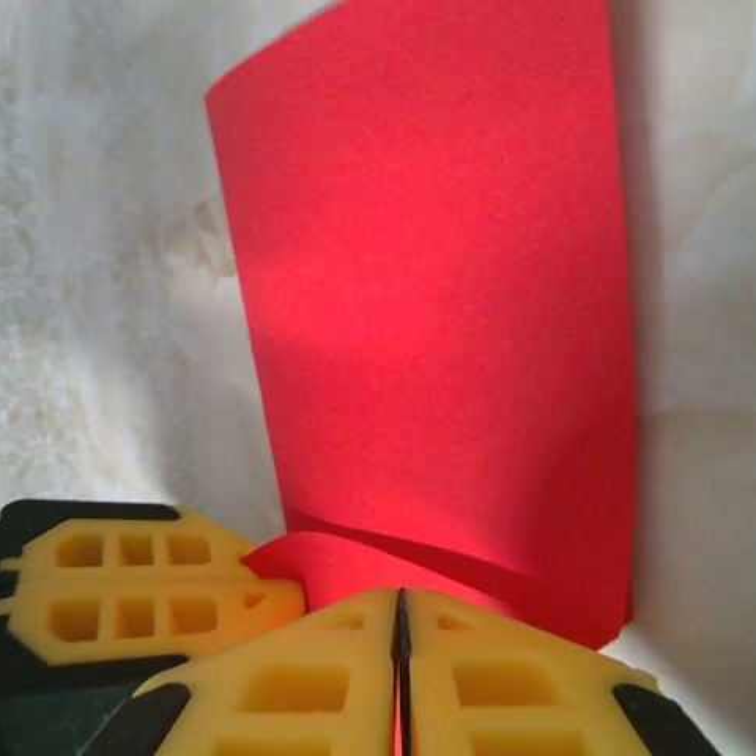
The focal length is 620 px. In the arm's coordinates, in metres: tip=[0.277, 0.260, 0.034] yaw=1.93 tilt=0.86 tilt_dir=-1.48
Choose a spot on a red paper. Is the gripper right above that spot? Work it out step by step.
Red paper: at (419, 166)
Spot straight below the gripper: (498, 566)
Offset right in the picture ≈ -0.017 m
Offset up in the picture ≈ 0.067 m
Picture right, in the arm's axes = (cos(yaw), sin(yaw)) = (cos(1.93), sin(1.93)) = (-0.352, 0.936)
Picture up, in the arm's axes = (-sin(yaw), cos(yaw)) = (-0.936, -0.352)
Move = offset right * picture right + offset up * picture up = -0.017 * (-0.352, 0.936) + 0.067 * (-0.936, -0.352) = (-0.057, -0.039) m
Target = tip + move = (0.277, 0.260) + (-0.057, -0.039) = (0.220, 0.221) m
Distance to move = sqrt((-0.057)^2 + (-0.039)^2) = 0.069 m
Lined up (within 0.02 m)? 0.069 >= 0.02, so no
